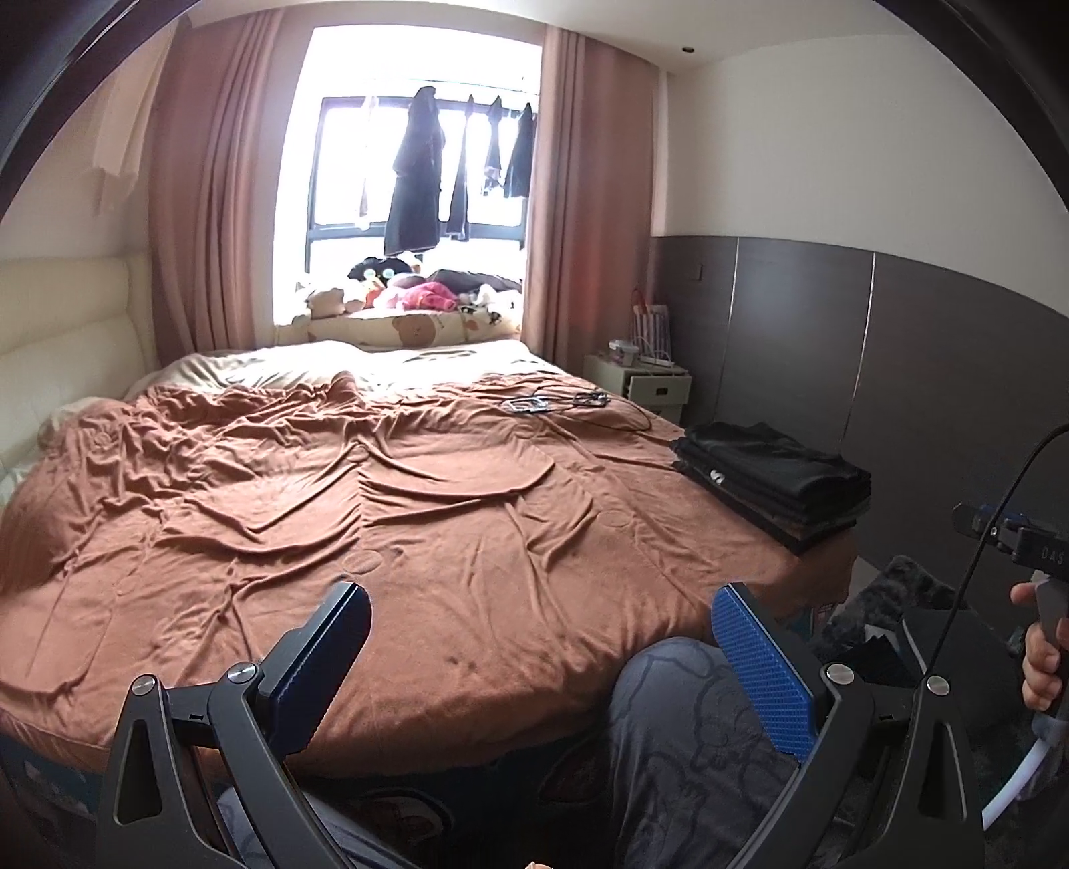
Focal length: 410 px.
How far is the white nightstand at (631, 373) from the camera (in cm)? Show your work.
Physical span ~ 52.2 cm
Opposite edges: (591, 355), (687, 399)
Span in the image = sqrt((687 - 591)**2 + (399 - 355)**2) = 106 px
Distance = focal length * physical span / span in the image = 410 * 52.2 / 106 = 201.9 cm
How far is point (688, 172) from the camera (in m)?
1.68
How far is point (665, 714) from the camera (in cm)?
28.5
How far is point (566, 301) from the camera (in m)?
1.89
